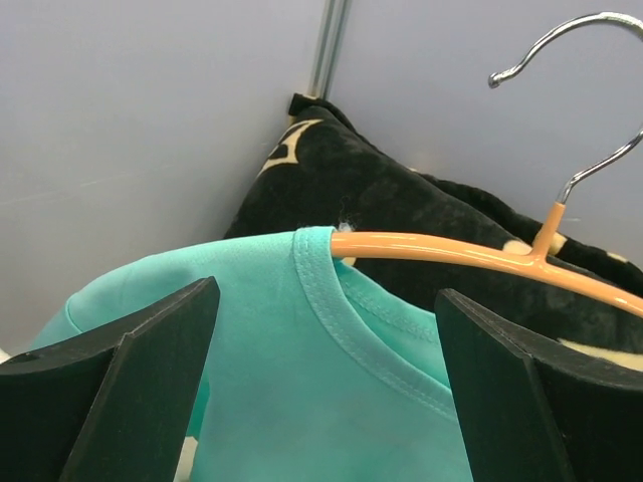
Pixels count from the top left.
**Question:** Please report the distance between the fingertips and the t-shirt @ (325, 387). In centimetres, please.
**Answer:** 5.0 cm

